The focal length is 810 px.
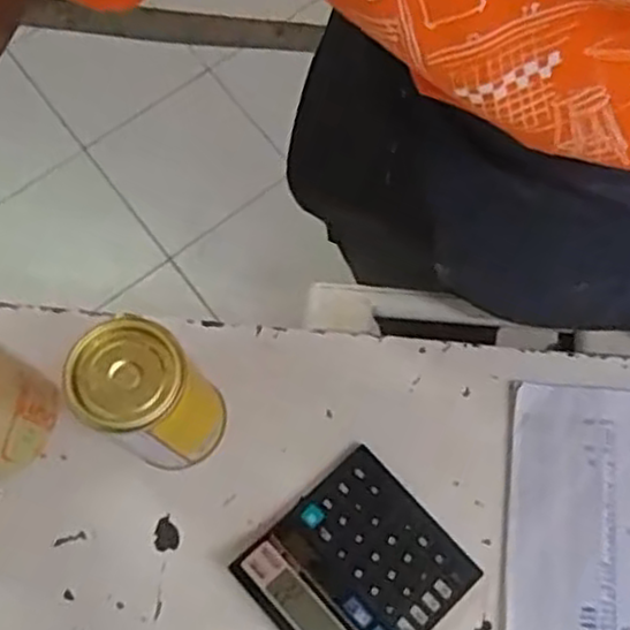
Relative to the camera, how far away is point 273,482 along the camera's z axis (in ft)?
1.989

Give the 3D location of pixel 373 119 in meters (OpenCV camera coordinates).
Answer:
(0.036, -0.118, 0.483)

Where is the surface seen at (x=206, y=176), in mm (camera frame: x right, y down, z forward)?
(-225, -293, 1735)

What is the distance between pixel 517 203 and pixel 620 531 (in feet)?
0.854

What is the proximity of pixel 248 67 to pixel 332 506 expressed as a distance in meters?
1.367

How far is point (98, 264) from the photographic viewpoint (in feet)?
5.451

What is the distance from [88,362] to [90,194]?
4.078ft

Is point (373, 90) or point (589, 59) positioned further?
point (373, 90)

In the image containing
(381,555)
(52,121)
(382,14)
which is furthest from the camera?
(52,121)

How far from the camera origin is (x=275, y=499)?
601 millimetres

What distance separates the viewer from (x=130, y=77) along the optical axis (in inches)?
66.99

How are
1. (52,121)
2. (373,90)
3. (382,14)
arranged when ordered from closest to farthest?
(382,14) < (373,90) < (52,121)

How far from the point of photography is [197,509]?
604mm

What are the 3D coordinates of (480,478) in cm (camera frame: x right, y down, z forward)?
(12.3, 12.1, 59.0)

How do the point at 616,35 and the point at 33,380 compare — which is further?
the point at 33,380

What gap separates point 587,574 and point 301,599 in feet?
0.662

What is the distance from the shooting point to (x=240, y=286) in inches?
62.85

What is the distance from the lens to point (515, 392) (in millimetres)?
605

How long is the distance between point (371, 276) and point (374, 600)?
26.2 cm

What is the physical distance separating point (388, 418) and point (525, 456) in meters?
0.106

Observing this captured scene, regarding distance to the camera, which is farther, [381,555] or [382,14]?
[381,555]

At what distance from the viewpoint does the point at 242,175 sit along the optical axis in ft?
5.734

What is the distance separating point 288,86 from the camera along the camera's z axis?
1.782 meters
